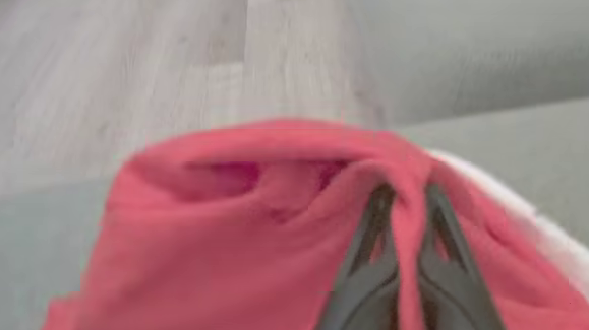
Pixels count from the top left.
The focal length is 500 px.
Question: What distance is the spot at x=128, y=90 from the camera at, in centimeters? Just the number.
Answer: 113.2

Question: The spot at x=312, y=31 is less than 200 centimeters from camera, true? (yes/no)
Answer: yes

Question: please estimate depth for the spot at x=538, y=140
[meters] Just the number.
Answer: 0.307

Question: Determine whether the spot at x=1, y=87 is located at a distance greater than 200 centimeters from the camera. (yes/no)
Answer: no

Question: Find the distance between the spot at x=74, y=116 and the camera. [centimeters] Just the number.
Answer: 108.7

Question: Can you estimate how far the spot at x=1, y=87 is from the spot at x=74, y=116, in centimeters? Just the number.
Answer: 23.6

